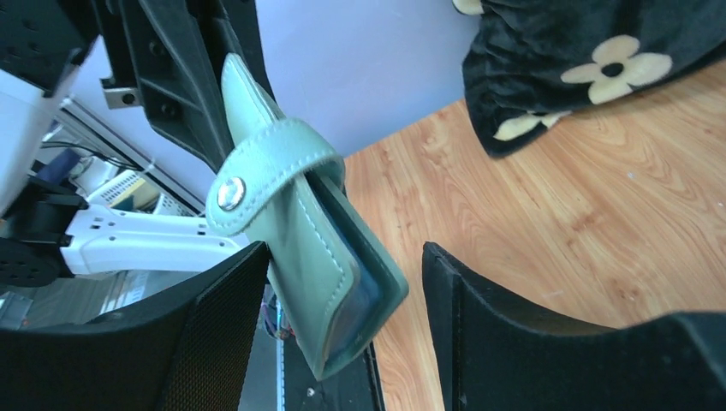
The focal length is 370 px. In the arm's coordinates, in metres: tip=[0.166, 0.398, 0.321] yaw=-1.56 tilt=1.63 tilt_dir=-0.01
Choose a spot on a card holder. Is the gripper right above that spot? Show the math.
Card holder: pixel (316, 239)
Where the gripper would land: (344, 251)
Gap right in the picture ≈ 0.016 m, ignoring height (the point only appears left of the landing spot because of the viewpoint)
Gap up in the picture ≈ -0.031 m, ignoring height (the point only appears above the landing spot because of the viewpoint)
Picture right, in the arm's axes = (cos(yaw), sin(yaw)) = (cos(-1.56), sin(-1.56)) = (0.011, -1.000)
Picture up, in the arm's axes = (-sin(yaw), cos(yaw)) = (1.000, 0.011)
Move = gap right · picture right + gap up · picture up = 0.016 · (0.011, -1.000) + (-0.031) · (1.000, 0.011) = (-0.031, -0.016) m
Goal = tip + move = (0.166, 0.398) + (-0.031, -0.016) = (0.135, 0.382) m
Length of the move = √((-0.031)² + (-0.016)²) = 0.035 m
Lined up (within 0.02 m)? 0.035 ≥ 0.02, so no
